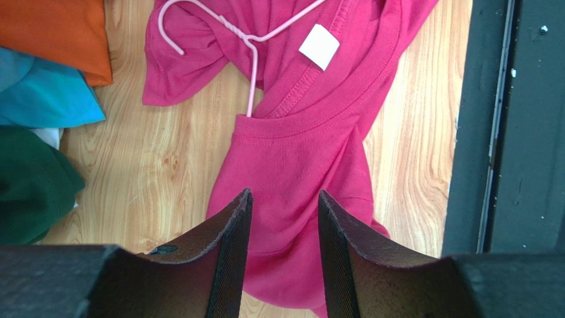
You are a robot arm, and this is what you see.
1. Give me the depth of the black rail near <511, 132>. (Unit: centimetres) Reply in plain English.
The camera is 25.3 cm from the black rail near <511, 132>.
2. Is the surface at <359, 296> more remote from the camera than the surface at <541, 188>?
No.
3. From this vantage point, how far off is the surface at <63, 215> in centimetres? Reply in plain English.
About 29.1 cm from the camera.
4. Depth to the surface at <273, 75>, please. (Unit: centimetres) Reply in plain English.
It's about 25.3 cm away.
5. Work out how far the black rail near <511, 132> is from the surface at <63, 215>. (Unit: centimetres) Reply in plain English.
Somewhere around 43.9 cm.
